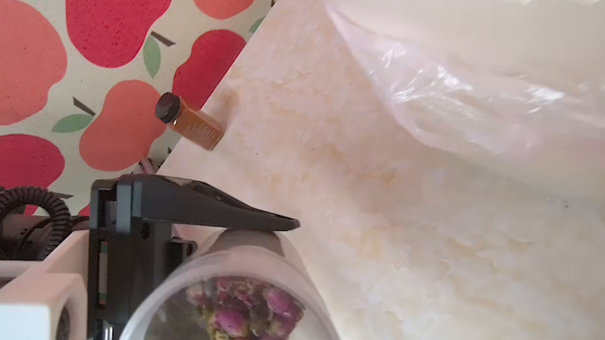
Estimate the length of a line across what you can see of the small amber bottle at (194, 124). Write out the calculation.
Physical span ≈ 11.2 cm
Edges: (158, 102), (219, 140)
Apparent span = √((219 − 158)² + (140 − 102)²) = 72 px
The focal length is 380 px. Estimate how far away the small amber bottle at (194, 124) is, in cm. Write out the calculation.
Distance = focal length × physical span ÷ apparent span = 380 × 11.2 ÷ 72 = 59.1 cm
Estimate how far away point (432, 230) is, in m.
0.385
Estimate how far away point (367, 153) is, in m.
0.456
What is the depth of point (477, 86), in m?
0.172
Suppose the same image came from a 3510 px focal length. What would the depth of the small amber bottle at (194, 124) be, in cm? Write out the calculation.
Distance = focal length × physical span ÷ apparent span = 3510 × 11.2 ÷ 72 = 546.0 cm
